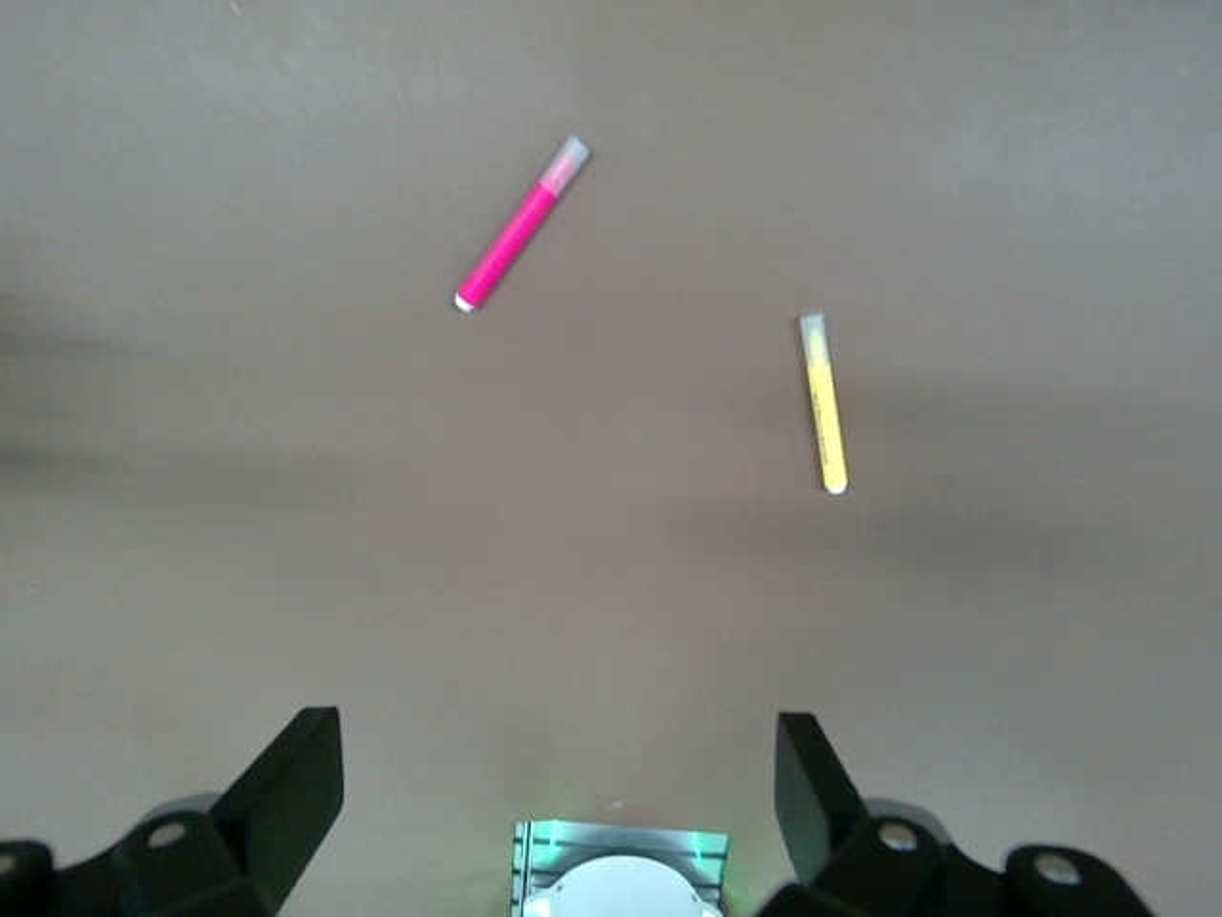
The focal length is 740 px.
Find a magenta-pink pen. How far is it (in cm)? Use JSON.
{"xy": [541, 199], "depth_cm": 48.2}
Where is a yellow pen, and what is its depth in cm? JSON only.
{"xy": [812, 325], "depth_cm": 51.0}
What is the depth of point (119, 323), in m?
0.521
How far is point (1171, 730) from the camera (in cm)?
62.6
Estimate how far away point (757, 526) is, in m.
0.567
